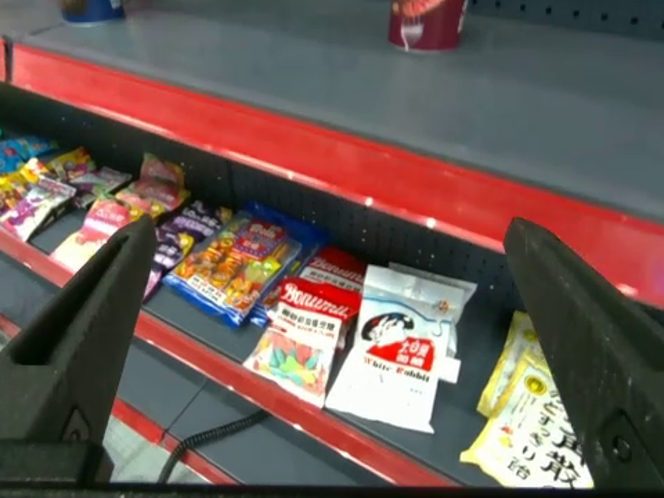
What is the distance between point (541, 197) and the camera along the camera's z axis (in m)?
0.251

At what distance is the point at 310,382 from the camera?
594 mm

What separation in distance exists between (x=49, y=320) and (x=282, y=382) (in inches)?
21.29

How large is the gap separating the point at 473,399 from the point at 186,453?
635 mm

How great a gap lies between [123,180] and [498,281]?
748 millimetres

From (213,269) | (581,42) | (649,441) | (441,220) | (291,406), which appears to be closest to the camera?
(649,441)

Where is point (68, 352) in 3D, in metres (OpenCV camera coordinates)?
(-0.047, 0.019, 0.078)

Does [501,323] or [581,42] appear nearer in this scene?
[581,42]

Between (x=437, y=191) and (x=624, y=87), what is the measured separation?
20.4 centimetres

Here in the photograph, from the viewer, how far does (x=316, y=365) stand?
0.603m

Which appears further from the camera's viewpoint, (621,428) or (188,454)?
(188,454)

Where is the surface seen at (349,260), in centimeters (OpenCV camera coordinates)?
(2.7, 2.0, 76.8)

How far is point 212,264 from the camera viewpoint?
71.7cm

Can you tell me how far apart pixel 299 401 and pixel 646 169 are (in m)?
0.455

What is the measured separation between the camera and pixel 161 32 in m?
0.428

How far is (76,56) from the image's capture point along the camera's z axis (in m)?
0.374

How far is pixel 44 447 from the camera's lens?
0.060 metres

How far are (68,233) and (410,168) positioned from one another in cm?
76.5

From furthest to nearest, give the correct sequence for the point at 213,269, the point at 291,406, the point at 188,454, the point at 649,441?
the point at 188,454, the point at 213,269, the point at 291,406, the point at 649,441

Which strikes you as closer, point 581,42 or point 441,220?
point 441,220

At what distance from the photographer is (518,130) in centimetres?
29.9

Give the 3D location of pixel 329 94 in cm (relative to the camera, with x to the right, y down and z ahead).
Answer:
(-0.2, -11.0, 32.6)

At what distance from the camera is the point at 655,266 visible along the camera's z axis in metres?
0.240
